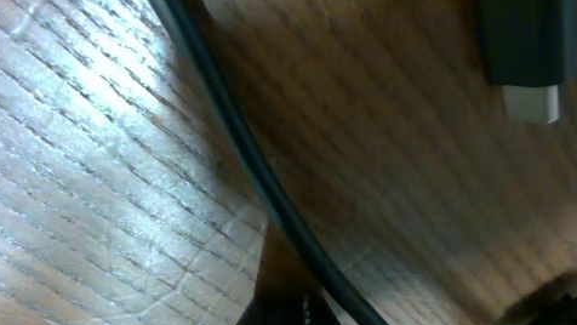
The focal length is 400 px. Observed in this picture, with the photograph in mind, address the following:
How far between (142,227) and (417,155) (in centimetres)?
5.5

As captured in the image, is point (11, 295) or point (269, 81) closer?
point (269, 81)

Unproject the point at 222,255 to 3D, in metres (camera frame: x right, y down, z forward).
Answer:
(-0.014, 0.020, 0.084)

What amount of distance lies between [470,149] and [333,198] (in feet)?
0.087

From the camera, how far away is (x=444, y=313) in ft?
0.314

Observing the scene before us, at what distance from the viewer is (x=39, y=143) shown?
0.069m

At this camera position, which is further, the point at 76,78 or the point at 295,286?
the point at 295,286

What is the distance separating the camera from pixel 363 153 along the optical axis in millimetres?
71

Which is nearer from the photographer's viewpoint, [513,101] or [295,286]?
[513,101]

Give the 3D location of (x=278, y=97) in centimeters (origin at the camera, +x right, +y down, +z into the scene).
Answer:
(-0.2, -1.1, 6.5)

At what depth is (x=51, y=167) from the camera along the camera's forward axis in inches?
2.81

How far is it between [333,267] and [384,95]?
3.8 cm

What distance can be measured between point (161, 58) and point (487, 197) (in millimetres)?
65

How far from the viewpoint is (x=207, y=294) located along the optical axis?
0.090m

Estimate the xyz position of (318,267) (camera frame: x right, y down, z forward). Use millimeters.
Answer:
(6, 22, 82)

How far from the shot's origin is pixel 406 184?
0.075 metres

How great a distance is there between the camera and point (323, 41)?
2.40 inches

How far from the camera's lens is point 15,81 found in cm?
6.3

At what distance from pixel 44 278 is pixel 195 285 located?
0.033 metres

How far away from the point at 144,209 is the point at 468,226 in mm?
66

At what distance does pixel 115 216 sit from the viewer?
0.078 meters
